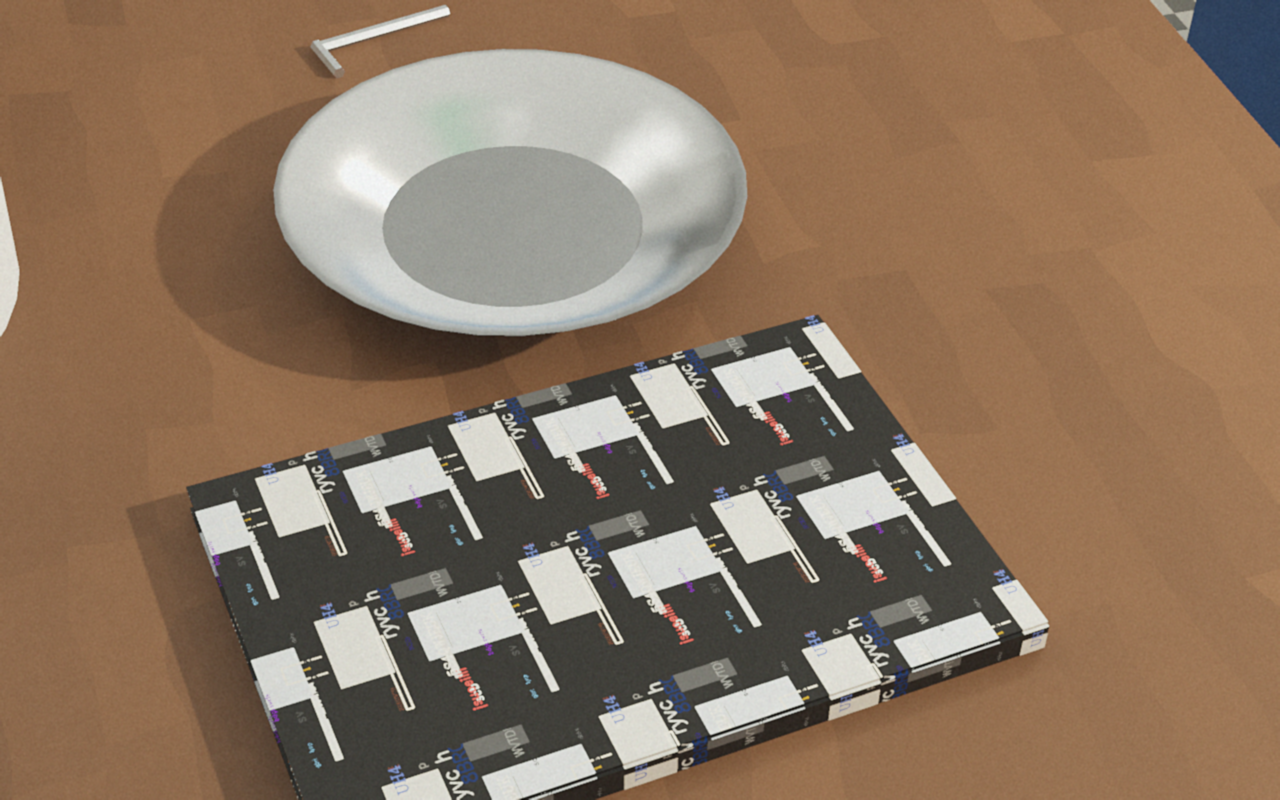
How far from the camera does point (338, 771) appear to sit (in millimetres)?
522

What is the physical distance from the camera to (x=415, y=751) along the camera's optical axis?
52.7 centimetres

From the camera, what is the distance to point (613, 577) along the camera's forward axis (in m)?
0.57

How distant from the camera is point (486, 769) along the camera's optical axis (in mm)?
523

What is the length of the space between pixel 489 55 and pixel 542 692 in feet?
0.92

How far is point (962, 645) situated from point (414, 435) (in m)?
0.17

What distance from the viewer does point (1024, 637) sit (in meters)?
0.56

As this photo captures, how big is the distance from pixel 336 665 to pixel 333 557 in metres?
0.04

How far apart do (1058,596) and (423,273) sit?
232 mm

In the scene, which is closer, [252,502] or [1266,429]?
[252,502]

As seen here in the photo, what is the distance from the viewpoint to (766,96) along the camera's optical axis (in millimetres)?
760

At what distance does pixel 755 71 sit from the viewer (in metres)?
0.77

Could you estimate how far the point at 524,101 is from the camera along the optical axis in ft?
2.41

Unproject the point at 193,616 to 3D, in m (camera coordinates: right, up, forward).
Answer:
(-0.124, -0.060, 0.571)

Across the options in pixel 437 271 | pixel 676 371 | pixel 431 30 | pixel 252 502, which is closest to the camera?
pixel 252 502

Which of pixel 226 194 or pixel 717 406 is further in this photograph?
pixel 226 194

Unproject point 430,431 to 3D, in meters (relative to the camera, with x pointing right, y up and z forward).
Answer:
(-0.062, -0.009, 0.613)
